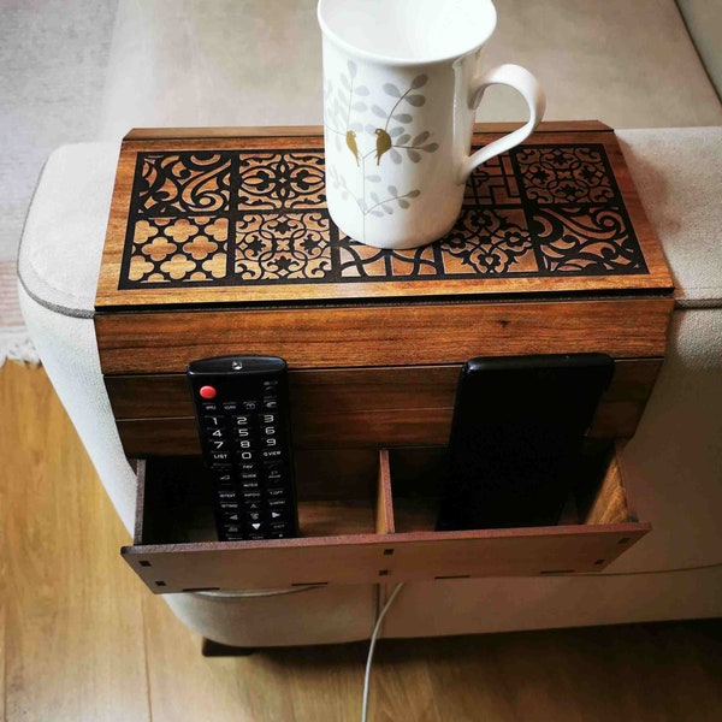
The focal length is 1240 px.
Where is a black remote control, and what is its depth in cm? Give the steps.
Location: (247, 445)
Edge pixels: (232, 356), (261, 537)
Size in the image = √((261 - 232)² + (537 - 356)²) = 183 px
True size ≈ 8.8 cm
Depth = focal length × true size / size in the image = 1240 × 8.8 / 183 = 59.6 cm
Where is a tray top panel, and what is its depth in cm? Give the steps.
Location: (303, 254)
Edge pixels: (111, 225), (645, 225)
Size in the image = 645 - 111 = 534 px
True size ≈ 26.4 cm
Depth = focal length × true size / size in the image = 1240 × 26.4 / 534 = 61.3 cm
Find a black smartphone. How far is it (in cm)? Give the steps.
Location: (518, 438)
Edge pixels: (462, 528), (569, 354)
Size in the image = √((569 - 462)² + (528 - 354)²) = 204 px
True size ≈ 10.2 cm
Depth = focal length × true size / size in the image = 1240 × 10.2 / 204 = 62.0 cm
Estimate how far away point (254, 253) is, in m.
0.602
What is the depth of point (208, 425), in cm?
59.0
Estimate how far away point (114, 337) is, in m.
0.580
